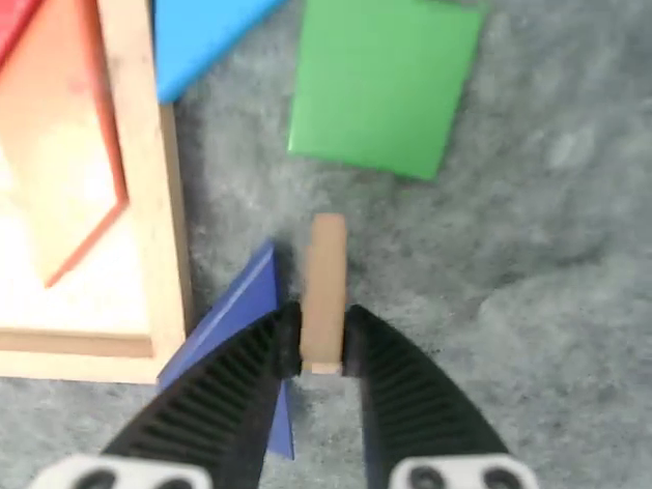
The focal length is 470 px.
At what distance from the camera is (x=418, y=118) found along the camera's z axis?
0.338 feet

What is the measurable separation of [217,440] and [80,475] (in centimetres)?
2.1

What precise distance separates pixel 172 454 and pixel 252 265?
5.5cm

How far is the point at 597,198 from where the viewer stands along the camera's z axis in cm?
11.6

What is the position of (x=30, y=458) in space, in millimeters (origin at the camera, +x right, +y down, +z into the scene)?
(-102, 74, 163)

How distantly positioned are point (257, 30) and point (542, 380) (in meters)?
0.126

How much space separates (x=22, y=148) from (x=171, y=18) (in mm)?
47

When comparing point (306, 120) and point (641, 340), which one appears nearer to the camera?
point (306, 120)

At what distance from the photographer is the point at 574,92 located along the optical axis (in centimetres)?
10.7

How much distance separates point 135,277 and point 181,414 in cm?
5.4

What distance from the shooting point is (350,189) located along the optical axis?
0.120 meters

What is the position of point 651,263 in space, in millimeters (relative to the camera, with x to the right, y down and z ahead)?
(85, 5, 124)

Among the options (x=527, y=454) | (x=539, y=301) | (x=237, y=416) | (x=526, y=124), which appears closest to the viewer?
(x=237, y=416)

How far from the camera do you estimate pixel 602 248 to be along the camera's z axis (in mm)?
123

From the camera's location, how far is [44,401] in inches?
5.98

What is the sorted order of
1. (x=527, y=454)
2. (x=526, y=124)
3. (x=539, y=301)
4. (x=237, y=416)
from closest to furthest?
(x=237, y=416) → (x=526, y=124) → (x=539, y=301) → (x=527, y=454)

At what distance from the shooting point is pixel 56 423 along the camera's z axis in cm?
15.6

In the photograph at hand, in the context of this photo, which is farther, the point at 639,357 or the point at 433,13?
the point at 639,357

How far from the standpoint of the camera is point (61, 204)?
113 mm

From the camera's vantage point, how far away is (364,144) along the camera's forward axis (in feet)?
0.347

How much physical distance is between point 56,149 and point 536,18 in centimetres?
11.0

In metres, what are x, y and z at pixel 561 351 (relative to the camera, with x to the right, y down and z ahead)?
(0.068, 0.031, 0.138)
